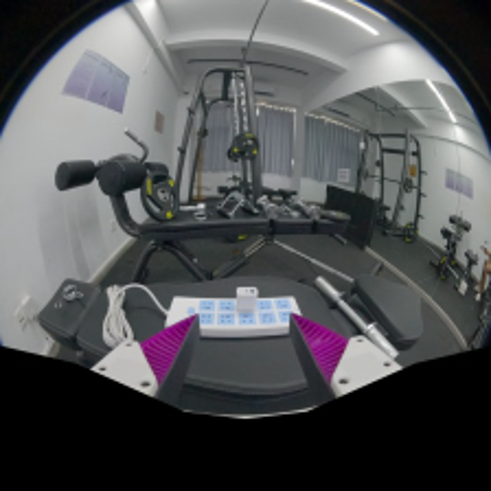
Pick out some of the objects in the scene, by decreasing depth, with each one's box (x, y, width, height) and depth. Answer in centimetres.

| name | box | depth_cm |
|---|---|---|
| gray curtain | [302, 116, 57, 70] | 423.6 |
| gray curtain | [259, 107, 35, 68] | 396.5 |
| gray curtain | [202, 103, 39, 70] | 396.1 |
| black weight plate | [228, 134, 31, 28] | 193.4 |
| chrome dumbbell | [256, 195, 27, 24] | 98.6 |
| black weight plate | [140, 173, 38, 48] | 83.2 |
| white power strip | [167, 296, 133, 42] | 38.8 |
| white coiled cable | [103, 283, 66, 66] | 29.5 |

